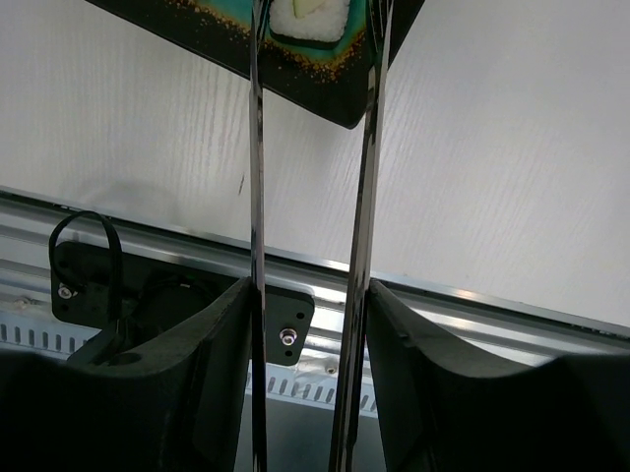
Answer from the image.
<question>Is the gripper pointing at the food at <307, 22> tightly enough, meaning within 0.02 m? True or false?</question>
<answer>False.</answer>
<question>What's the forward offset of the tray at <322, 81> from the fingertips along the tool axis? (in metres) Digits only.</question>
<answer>0.134</answer>
